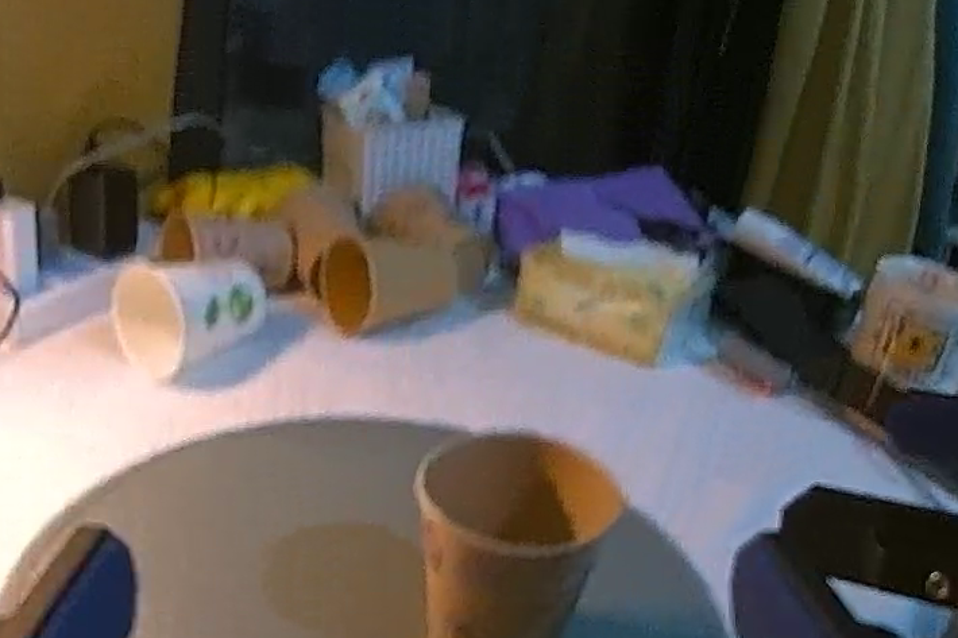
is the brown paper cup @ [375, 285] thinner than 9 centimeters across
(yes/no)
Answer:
yes
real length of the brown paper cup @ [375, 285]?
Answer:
~10 centimeters
